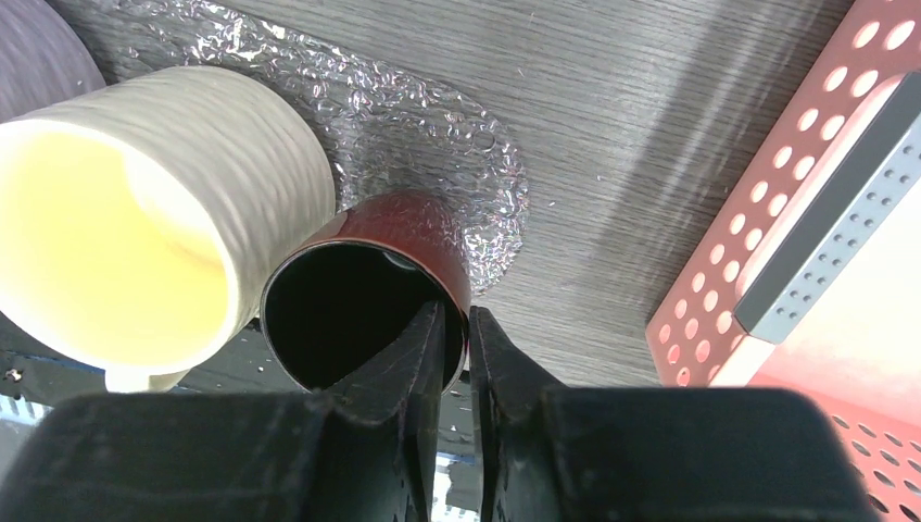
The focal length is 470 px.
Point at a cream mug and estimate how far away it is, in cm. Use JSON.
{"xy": [126, 245], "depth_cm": 19.4}
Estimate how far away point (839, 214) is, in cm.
12.4
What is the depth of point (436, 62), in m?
0.193
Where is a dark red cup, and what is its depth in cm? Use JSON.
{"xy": [324, 296], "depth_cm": 18.0}
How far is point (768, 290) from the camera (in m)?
0.141
